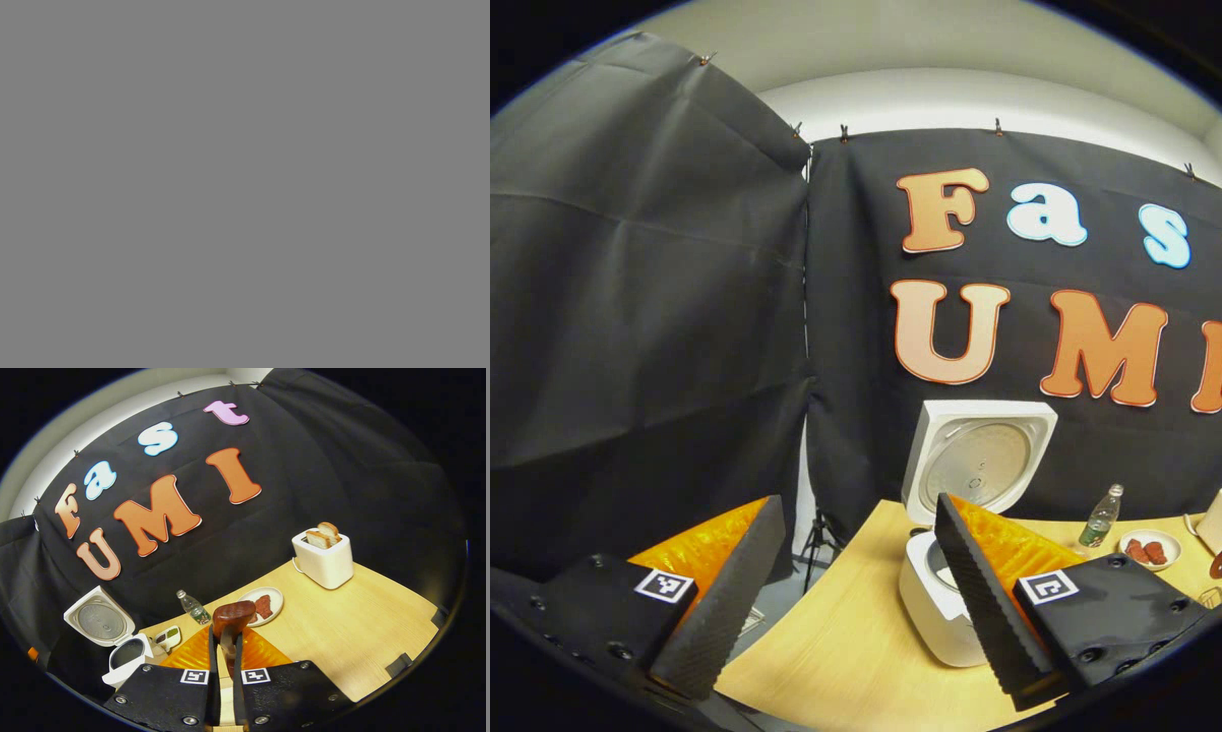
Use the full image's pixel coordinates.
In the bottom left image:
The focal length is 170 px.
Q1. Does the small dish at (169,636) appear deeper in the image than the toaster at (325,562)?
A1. yep

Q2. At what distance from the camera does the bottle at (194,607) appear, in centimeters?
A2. about 51.7cm

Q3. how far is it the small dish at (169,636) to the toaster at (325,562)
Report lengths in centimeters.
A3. about 71.0cm

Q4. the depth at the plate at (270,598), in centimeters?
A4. about 57.6cm

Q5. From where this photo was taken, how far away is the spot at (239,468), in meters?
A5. about 0.648m

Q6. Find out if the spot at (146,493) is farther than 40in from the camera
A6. nope

